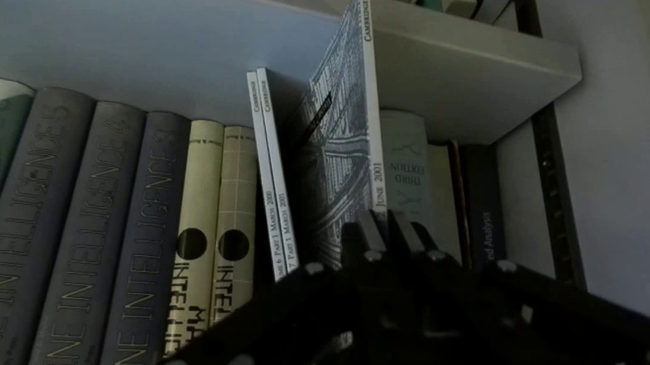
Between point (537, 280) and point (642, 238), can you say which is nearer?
point (537, 280)

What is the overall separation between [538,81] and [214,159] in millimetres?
229

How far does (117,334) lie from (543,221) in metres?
0.287

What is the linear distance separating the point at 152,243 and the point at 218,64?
132mm

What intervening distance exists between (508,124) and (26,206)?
34.0 centimetres

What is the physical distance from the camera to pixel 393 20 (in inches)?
9.12

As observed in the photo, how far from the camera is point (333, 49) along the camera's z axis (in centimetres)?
23.3

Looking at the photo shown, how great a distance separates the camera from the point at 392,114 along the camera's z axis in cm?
29.1

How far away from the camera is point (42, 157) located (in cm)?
27.7

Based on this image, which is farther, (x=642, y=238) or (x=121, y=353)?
(x=121, y=353)

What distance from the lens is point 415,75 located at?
0.851ft

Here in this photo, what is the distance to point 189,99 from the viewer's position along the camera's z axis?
0.301m

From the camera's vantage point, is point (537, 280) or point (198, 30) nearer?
point (537, 280)

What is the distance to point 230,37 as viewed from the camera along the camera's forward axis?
9.37 inches

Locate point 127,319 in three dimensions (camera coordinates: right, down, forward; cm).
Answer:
(-13.0, 9.0, 26.1)

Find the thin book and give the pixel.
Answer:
(346,139)

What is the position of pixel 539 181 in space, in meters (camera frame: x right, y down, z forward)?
(0.144, 0.000, 0.284)

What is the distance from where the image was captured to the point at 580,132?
261mm
